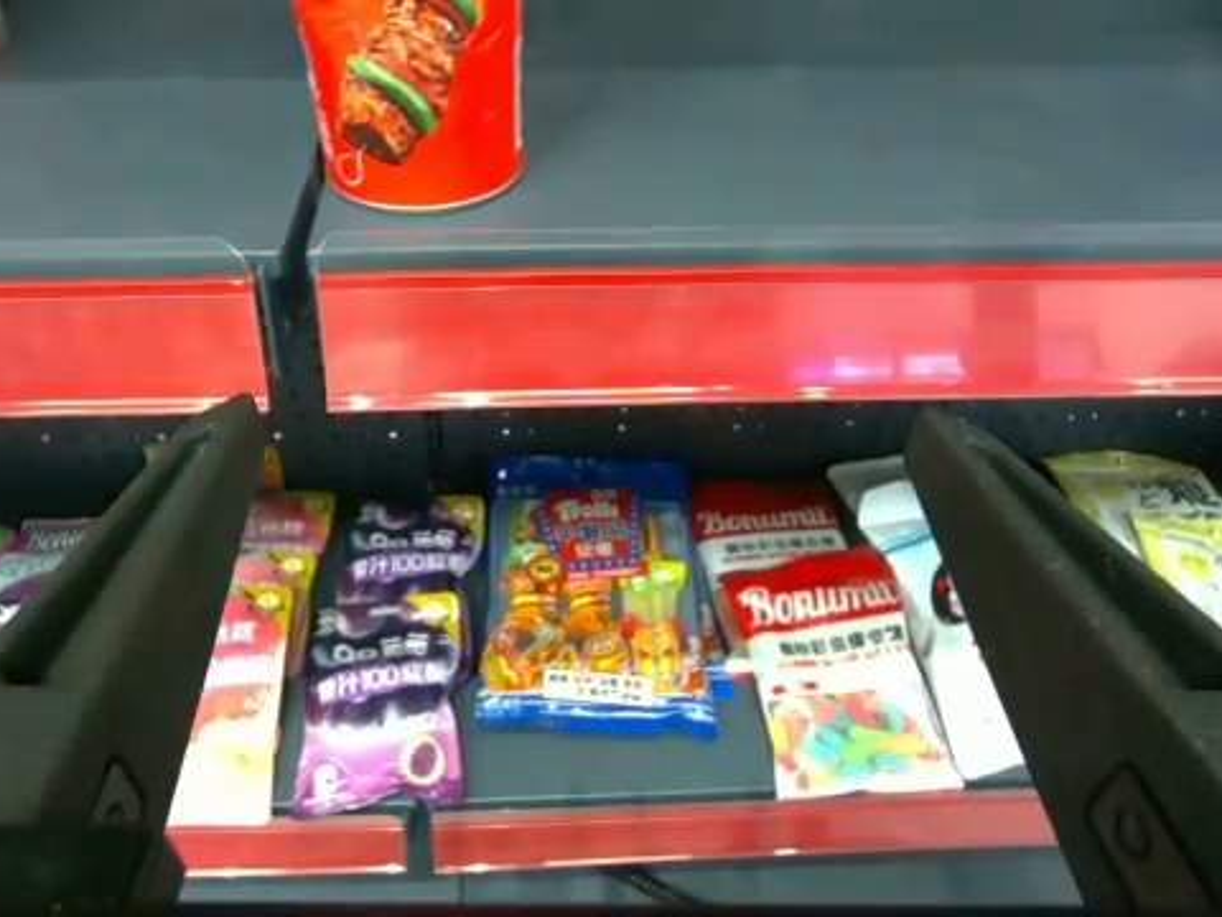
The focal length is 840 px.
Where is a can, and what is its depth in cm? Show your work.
Location: (413, 59)
Edge pixels: (316, 105), (518, 105)
Size in the image = 518 - 316 = 202 px
Actual size: about 6.0 cm
Depth = focal length * actual size / size in the image = 840 * 6.0 / 202 = 25.0 cm
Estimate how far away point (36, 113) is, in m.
0.309
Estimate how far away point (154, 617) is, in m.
0.090
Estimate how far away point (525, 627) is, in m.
0.594
